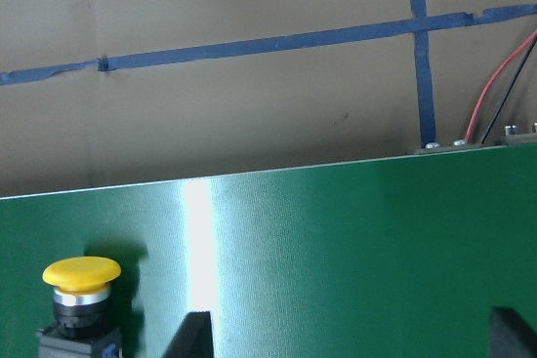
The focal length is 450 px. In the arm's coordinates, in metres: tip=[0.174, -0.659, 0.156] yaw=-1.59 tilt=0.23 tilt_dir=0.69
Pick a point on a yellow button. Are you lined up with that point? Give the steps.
Yellow button: at (79, 275)
Going straight down, the gripper lands at: (361, 271)
Offset right in the image ≈ -0.157 m
Offset up in the image ≈ -0.001 m
Image right, in the arm's axes = (cos(yaw), sin(yaw)) = (cos(-1.59), sin(-1.59)) = (-0.019, -1.000)
Image up, in the arm's axes = (-sin(yaw), cos(yaw)) = (1.000, -0.019)
Move = offset right · image right + offset up · image up = -0.157 · (-0.019, -1.000) + (-0.001) · (1.000, -0.019) = (0.002, 0.157) m
Target = tip + move = (0.174, -0.659) + (0.002, 0.157) = (0.176, -0.502) m
Distance to move = √(0.002² + 0.157²) = 0.157 m
Lined up (within 0.02 m)? 0.157 ≥ 0.02, so no
